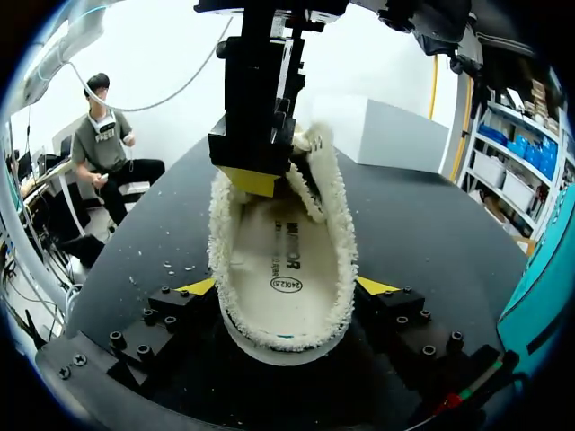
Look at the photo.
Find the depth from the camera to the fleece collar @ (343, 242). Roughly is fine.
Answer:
Looks like 9cm.
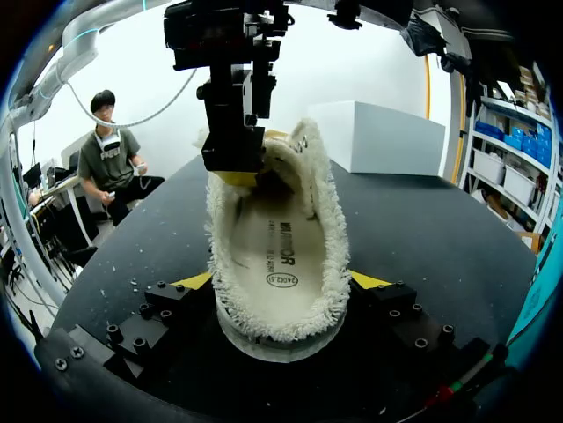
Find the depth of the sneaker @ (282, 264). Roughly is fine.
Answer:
Looks like 11cm.
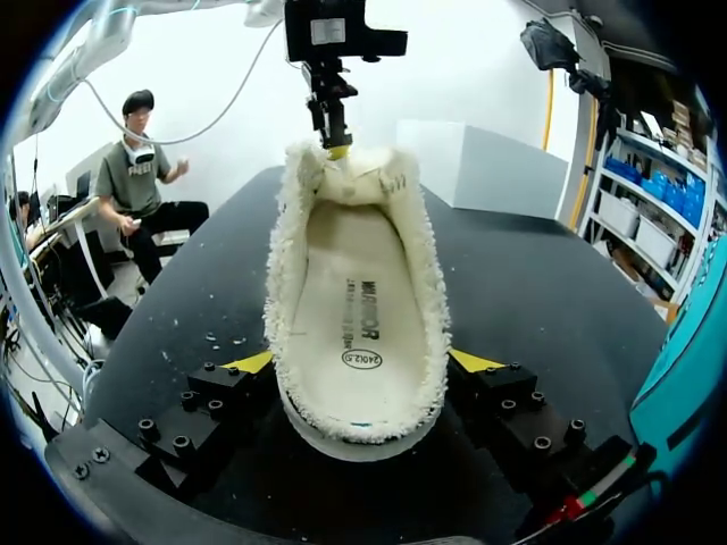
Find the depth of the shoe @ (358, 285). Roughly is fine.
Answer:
Looks like 14cm.
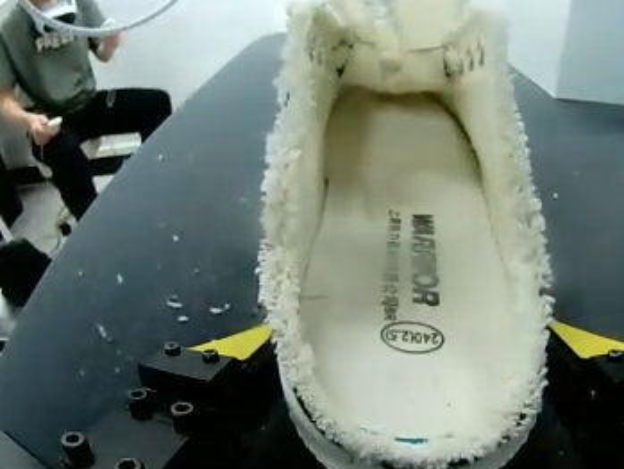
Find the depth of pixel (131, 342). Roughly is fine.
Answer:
Looks like 14cm.
